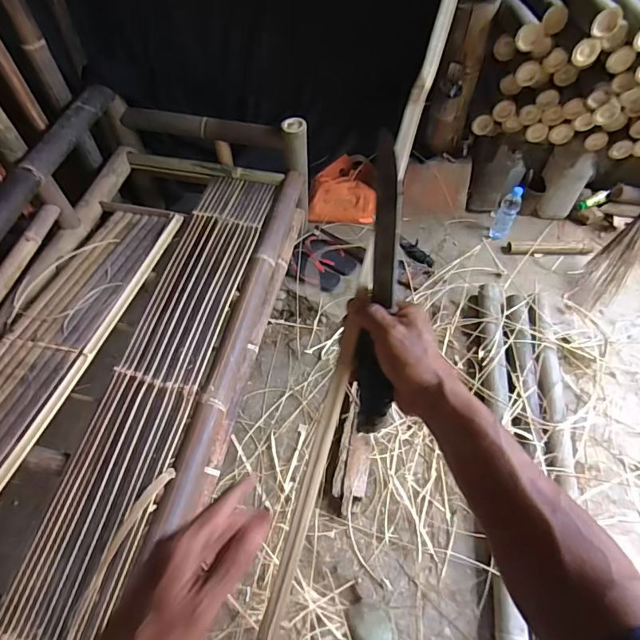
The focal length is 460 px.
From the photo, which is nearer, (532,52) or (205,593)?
(205,593)

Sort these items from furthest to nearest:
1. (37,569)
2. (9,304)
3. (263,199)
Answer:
(263,199)
(9,304)
(37,569)

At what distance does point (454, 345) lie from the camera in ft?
4.875

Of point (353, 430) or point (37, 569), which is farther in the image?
point (353, 430)

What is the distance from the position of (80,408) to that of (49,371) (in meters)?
0.116

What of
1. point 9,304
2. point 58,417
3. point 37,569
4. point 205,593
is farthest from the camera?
point 9,304

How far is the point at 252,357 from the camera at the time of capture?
1326 mm

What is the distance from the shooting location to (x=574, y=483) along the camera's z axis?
1216 millimetres

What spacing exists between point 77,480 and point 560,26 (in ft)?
5.206

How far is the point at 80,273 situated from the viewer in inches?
49.19

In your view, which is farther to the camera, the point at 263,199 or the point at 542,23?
the point at 263,199

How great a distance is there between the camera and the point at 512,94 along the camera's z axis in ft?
4.473

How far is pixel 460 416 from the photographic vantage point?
0.375 m

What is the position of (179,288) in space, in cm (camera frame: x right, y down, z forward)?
(-38.4, -8.6, 124.2)

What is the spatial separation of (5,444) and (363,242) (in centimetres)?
123.0

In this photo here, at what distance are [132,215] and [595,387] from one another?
1.474 metres

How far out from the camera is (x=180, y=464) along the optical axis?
1024mm

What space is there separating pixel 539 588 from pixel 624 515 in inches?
45.47

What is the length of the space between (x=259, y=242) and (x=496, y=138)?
862 mm

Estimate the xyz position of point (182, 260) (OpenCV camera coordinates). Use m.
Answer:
(-0.388, -0.168, 1.284)

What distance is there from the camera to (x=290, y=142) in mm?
1359

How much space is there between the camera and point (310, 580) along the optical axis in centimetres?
118.8

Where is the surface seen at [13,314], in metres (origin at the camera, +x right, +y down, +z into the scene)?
(-0.789, -0.013, 1.174)
